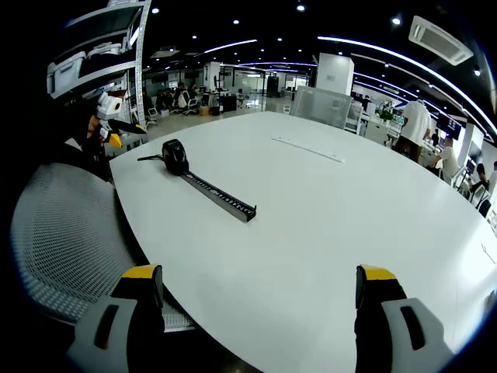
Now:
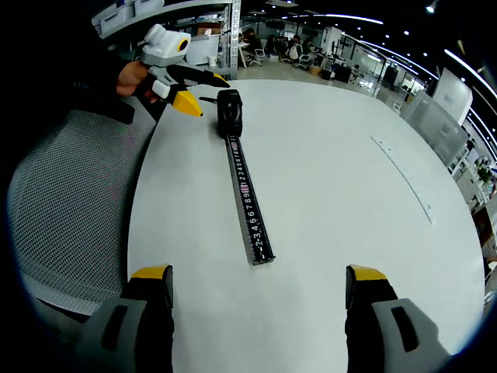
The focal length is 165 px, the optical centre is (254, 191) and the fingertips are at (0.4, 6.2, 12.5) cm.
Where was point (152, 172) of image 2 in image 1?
[135, 207]
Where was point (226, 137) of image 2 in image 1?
[180, 174]
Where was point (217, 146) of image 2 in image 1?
[177, 181]
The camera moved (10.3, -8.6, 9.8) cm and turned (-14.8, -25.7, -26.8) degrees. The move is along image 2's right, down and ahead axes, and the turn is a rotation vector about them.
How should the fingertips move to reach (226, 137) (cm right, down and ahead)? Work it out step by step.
Match in image 1: (180, 174)
Lens distortion: too large to triangulate
Depth by eye ~ 30.1 cm
Right of the camera ~ -5.4 cm
Down from the camera ~ -10.4 cm
From the fingertips = (right, down, depth) - fingertips = (-5.4, -10.4, 30.1) - (0.4, 6.2, 12.5) = (-5.8, -16.6, 17.6) cm
Would the fingertips close on that exact spot? no
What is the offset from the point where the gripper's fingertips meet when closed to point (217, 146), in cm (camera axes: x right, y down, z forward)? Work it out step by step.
Match in image 1: (177, 181)
Lens distortion: too large to triangulate
Depth by eye ~ 29.5 cm
Right of the camera ~ -6.9 cm
Down from the camera ~ -8.4 cm
From the fingertips = (right, down, depth) - fingertips = (-6.9, -8.4, 29.5) - (0.4, 6.2, 12.5) = (-7.3, -14.6, 17.0) cm
Would the fingertips close on that exact spot? no
